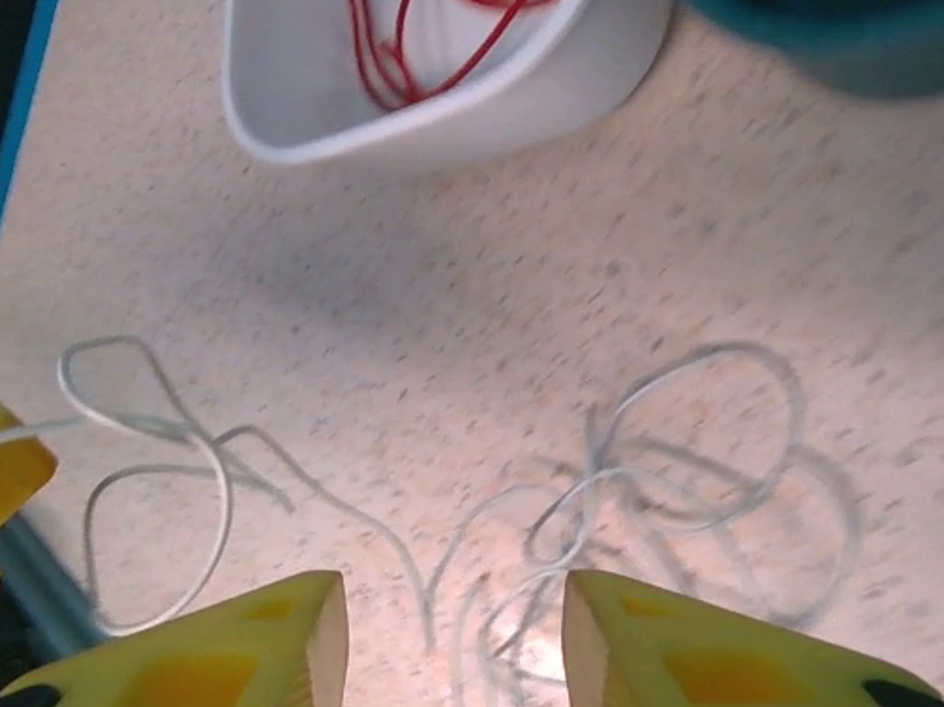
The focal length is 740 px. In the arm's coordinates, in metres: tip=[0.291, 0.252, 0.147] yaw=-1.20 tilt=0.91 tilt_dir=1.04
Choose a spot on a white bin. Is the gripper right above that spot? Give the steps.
White bin: pixel (441, 122)
Going straight down, the gripper lands at: (771, 543)
Error right in the image ≈ -0.062 m
Error up in the image ≈ 0.119 m
Image right, in the arm's axes = (cos(yaw), sin(yaw)) = (cos(-1.20), sin(-1.20)) = (0.362, -0.932)
Image up, in the arm's axes = (-sin(yaw), cos(yaw)) = (0.932, 0.362)
Move = error right × image right + error up × image up = -0.062 × (0.362, -0.932) + 0.119 × (0.932, 0.362) = (0.088, 0.101) m
Target = tip + move = (0.291, 0.252) + (0.088, 0.101) = (0.379, 0.353) m
Length of the move = √(0.088² + 0.101²) = 0.134 m
Lined up (within 0.02 m)? 0.134 ≥ 0.02, so no
